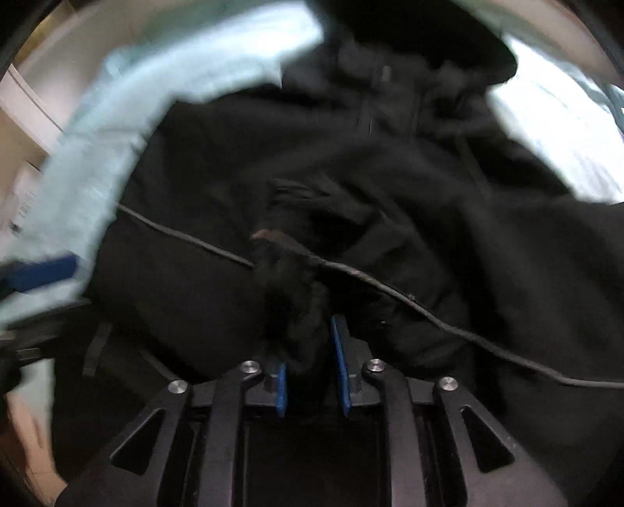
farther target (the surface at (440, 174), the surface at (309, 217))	The surface at (440, 174)
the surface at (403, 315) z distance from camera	11.8 centimetres
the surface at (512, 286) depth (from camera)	10.0 centimetres
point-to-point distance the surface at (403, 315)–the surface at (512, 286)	7.0 centimetres
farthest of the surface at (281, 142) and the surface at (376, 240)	The surface at (281, 142)
